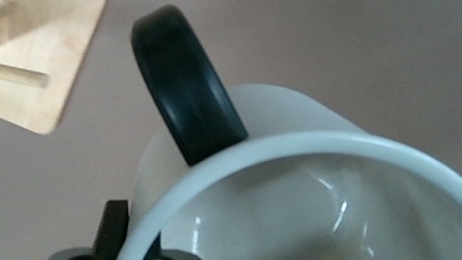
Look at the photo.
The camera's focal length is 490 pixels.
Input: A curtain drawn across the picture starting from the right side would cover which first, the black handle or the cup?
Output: the cup
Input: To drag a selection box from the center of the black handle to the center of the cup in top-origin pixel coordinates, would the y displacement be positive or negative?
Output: positive
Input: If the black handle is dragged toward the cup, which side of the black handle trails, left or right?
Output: left
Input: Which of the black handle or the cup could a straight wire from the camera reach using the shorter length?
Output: the black handle
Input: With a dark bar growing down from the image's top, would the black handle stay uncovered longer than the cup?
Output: no
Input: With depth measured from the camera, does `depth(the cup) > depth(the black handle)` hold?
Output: yes
